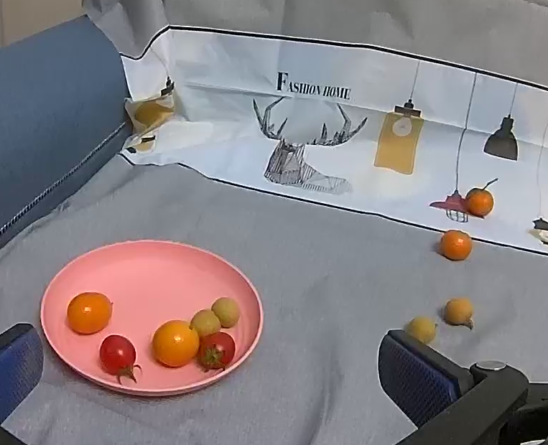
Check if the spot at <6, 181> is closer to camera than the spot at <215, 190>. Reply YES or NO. YES
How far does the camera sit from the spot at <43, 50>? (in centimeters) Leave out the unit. 65.3
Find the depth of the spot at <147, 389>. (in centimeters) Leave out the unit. 39.2
